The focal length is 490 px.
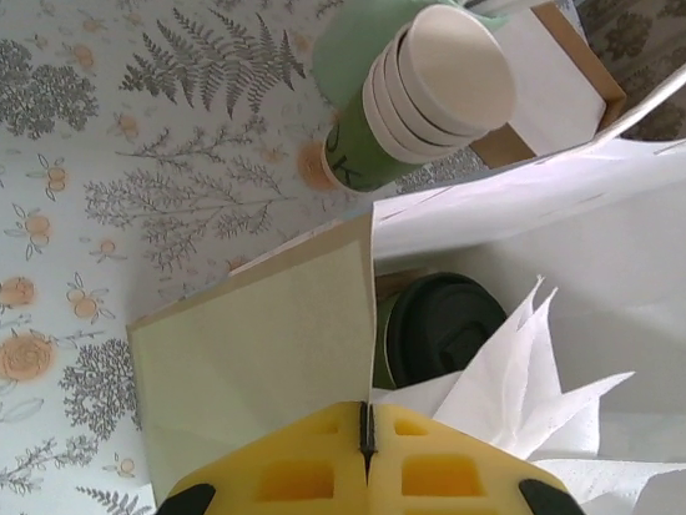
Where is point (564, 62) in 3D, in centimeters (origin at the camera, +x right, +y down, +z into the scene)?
(26.7, -23.4, 57.0)

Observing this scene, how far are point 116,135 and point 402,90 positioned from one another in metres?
0.207

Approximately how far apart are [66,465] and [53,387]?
4.7 centimetres

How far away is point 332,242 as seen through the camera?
0.395ft

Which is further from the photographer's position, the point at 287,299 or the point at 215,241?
the point at 215,241

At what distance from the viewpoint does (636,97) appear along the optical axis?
70.3cm

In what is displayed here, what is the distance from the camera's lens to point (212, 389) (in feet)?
0.641

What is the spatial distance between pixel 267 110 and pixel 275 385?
0.314 m

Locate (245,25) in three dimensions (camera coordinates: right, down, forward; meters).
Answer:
(-0.086, -0.203, 0.423)

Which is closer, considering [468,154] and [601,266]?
[601,266]

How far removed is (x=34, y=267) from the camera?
1.013ft

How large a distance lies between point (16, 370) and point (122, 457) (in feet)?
0.267

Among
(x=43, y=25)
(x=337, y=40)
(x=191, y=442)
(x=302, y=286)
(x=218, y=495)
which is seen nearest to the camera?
(x=218, y=495)

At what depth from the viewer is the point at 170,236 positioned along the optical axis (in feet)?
1.154

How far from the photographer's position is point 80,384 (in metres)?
0.306

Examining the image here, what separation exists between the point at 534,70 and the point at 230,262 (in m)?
0.406

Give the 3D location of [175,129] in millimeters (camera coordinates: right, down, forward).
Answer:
(-128, -98, 372)

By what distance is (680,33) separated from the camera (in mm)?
640

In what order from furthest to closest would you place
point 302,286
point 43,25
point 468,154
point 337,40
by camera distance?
point 468,154 > point 337,40 > point 43,25 > point 302,286

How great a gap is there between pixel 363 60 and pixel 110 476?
13.56 inches

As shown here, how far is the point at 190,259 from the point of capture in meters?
0.354

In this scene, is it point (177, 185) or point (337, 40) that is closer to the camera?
point (177, 185)

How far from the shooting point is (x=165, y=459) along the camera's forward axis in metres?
0.266
